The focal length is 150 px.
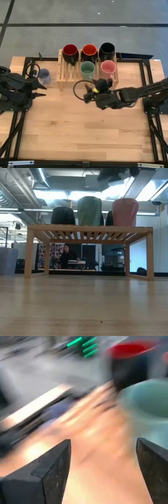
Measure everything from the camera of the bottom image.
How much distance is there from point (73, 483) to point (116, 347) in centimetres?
31.0

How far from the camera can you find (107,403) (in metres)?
0.353

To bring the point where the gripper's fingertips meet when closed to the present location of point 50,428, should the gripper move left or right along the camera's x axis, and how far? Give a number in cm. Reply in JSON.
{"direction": "left", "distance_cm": 8.5}

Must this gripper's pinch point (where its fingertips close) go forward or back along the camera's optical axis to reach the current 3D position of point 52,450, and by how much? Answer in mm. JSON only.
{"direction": "back", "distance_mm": 26}

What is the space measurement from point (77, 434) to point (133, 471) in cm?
11.9

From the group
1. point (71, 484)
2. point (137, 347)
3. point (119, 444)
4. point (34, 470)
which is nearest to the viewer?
point (34, 470)

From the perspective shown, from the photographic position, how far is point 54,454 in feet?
0.257

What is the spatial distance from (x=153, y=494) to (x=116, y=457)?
156 millimetres

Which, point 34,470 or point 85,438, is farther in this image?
point 85,438

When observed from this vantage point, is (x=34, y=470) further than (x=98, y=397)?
No

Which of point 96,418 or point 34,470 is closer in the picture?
point 34,470

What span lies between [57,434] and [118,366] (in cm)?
17.4

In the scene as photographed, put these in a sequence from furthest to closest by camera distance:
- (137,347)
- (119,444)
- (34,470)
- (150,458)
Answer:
1. (137,347)
2. (119,444)
3. (150,458)
4. (34,470)

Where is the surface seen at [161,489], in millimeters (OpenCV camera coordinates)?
(40, 36, 76)

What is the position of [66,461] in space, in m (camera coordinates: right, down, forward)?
(-0.010, 0.024, 0.088)

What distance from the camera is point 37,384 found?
271.0 cm

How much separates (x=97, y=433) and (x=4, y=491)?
0.822ft

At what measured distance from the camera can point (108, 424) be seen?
297mm

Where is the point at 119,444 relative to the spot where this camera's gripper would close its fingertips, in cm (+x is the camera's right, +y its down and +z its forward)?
(4.6, 2.3, 14.6)

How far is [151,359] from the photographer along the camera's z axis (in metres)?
0.272

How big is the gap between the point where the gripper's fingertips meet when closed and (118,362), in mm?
212

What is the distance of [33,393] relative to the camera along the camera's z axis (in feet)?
8.133

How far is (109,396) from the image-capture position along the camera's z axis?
37.4cm

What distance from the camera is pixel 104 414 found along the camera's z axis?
323mm

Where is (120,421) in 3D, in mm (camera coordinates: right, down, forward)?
(73, 2, 299)

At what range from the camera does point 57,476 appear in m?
0.072

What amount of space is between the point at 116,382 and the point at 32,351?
171.98 inches
